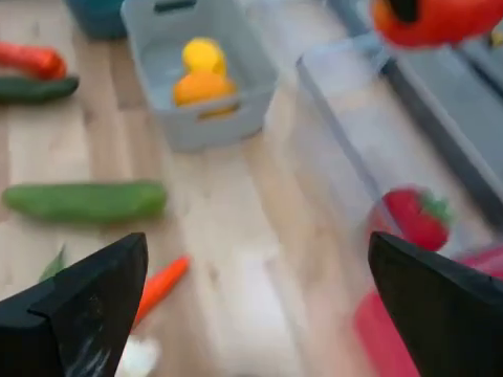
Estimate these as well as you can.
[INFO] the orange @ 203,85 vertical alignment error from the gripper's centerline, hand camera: 3.0 cm up
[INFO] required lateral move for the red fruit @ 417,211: right
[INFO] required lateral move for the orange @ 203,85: left
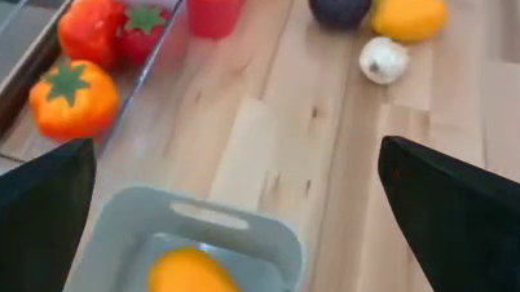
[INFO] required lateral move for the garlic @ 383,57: right
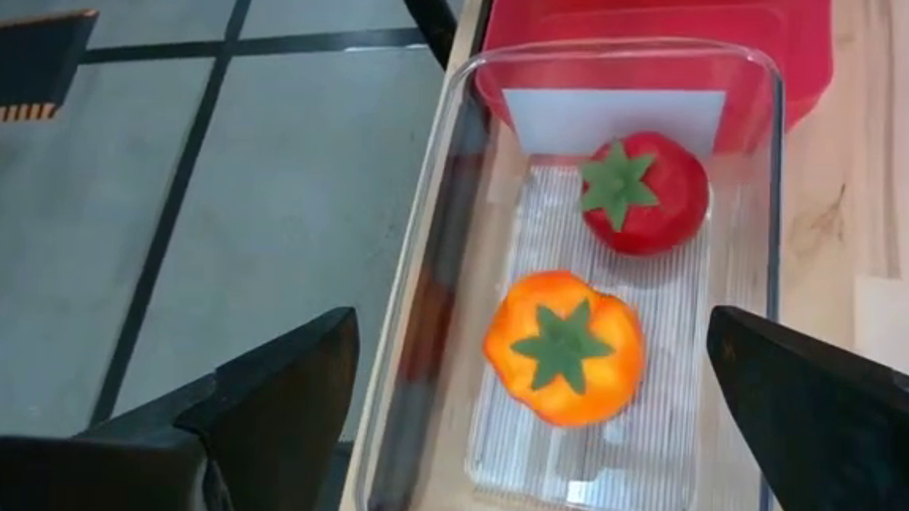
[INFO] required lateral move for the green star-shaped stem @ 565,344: right
